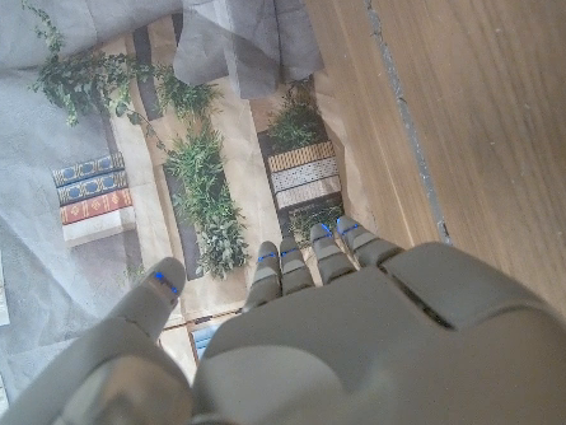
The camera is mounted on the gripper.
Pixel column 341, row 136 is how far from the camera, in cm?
52.0 centimetres

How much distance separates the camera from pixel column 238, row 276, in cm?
51.5 centimetres

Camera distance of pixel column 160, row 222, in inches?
21.0 inches

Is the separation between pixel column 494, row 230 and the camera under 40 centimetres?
Yes

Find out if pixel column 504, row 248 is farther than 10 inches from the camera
No

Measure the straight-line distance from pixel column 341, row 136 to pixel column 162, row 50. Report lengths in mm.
367 millimetres

